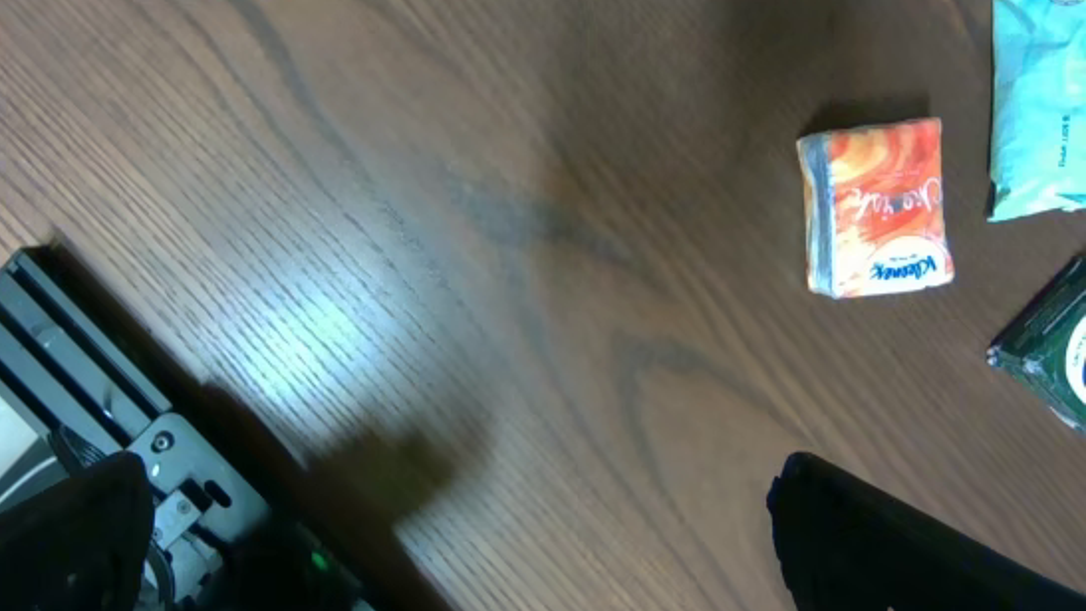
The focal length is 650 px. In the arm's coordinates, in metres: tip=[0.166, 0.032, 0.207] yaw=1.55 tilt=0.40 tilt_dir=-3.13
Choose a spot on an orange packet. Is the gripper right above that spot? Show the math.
Orange packet: pixel (872, 165)
Going straight down, the gripper lands at: (459, 311)
Error right in the image ≈ 0.174 m
Error up in the image ≈ 0.069 m
Image right, in the arm's axes = (cos(yaw), sin(yaw)) = (cos(1.55), sin(1.55)) = (0.021, 1.000)
Image up, in the arm's axes = (-sin(yaw), cos(yaw)) = (-1.000, 0.021)
Move = error right × image right + error up × image up = 0.174 × (0.021, 1.000) + 0.069 × (-1.000, 0.021) = (-0.065, 0.175) m
Goal = tip + move = (0.166, 0.032) + (-0.065, 0.175) = (0.101, 0.207) m
Distance to move = √((-0.065)² + 0.175²) = 0.187 m
Lined up (within 0.02 m)? 0.187 ≥ 0.02, so no
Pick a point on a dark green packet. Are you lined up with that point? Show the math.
Dark green packet: pixel (1039, 344)
Going straight down, the gripper lands at: (459, 311)
Error right in the image ≈ 0.261 m
Error up in the image ≈ -0.010 m
Image right, in the arm's axes = (cos(yaw), sin(yaw)) = (cos(1.55), sin(1.55)) = (0.021, 1.000)
Image up, in the arm's axes = (-sin(yaw), cos(yaw)) = (-1.000, 0.021)
Move = error right × image right + error up × image up = 0.261 × (0.021, 1.000) + (-0.010) × (-1.000, 0.021) = (0.015, 0.261) m
Goal = tip + move = (0.166, 0.032) + (0.015, 0.261) = (0.181, 0.293) m
Distance to move = √(0.015² + 0.261²) = 0.261 m
Lined up (within 0.02 m)? 0.261 ≥ 0.02, so no
